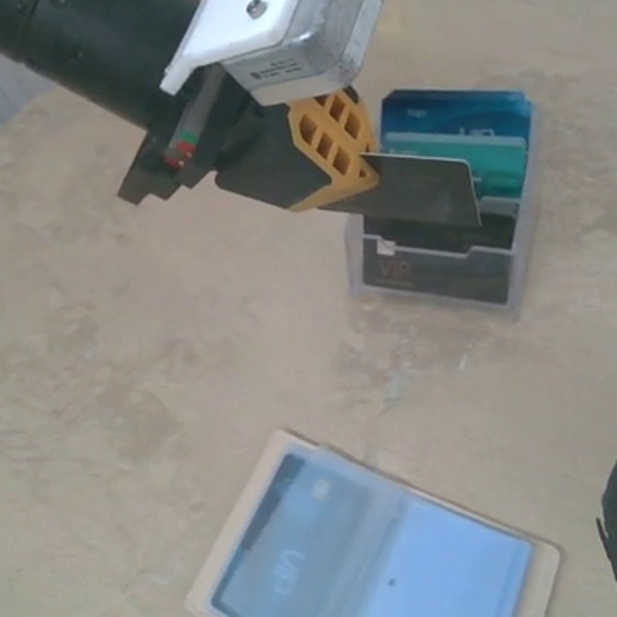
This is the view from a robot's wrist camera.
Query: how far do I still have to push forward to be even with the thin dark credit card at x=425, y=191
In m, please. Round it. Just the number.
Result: 0.21
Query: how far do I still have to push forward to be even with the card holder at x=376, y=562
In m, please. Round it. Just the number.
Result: 0.15
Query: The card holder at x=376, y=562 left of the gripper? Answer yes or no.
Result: No
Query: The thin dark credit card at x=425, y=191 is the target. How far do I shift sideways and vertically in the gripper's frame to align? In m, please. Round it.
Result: right: 0.06, then down: 0.03
